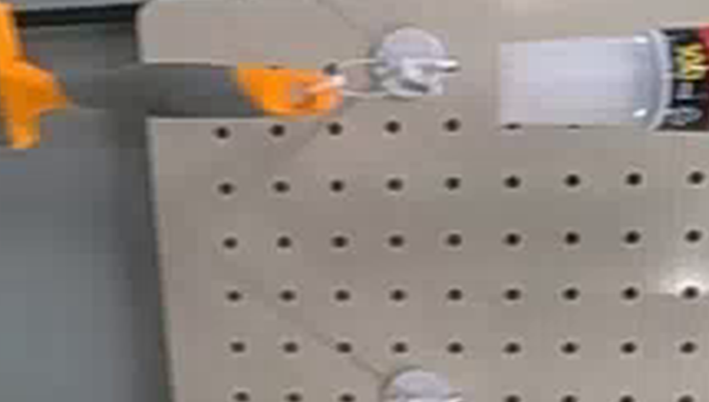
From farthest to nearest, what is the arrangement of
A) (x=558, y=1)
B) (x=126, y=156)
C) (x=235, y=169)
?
1. (x=126, y=156)
2. (x=235, y=169)
3. (x=558, y=1)

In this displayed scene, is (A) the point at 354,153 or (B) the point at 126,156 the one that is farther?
(B) the point at 126,156

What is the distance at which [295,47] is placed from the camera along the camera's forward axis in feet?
1.143

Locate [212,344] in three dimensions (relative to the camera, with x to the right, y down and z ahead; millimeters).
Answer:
(-77, 78, 388)

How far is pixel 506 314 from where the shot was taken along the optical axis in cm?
36.8

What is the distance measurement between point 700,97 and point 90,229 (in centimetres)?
32.1

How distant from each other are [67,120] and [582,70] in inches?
11.12

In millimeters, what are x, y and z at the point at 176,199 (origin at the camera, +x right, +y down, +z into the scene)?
(-93, -1, 372)

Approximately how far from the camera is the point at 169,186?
0.371 metres

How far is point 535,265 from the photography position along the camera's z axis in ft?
1.187

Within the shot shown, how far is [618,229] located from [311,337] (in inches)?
6.50

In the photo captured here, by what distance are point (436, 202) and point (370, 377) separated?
0.101 metres

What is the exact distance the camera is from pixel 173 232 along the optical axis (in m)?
0.376

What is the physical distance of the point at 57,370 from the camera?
43.3 cm

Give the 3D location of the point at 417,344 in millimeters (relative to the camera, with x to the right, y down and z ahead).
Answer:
(32, 75, 376)

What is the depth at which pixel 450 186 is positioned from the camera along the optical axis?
0.358m

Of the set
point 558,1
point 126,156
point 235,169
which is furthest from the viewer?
point 126,156

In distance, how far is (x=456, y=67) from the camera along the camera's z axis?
13.55 inches

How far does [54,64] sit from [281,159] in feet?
0.476

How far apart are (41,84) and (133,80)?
0.135 ft

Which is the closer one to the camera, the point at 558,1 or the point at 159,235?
the point at 558,1

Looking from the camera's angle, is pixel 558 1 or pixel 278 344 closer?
pixel 558 1

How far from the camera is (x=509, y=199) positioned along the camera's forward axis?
356 mm
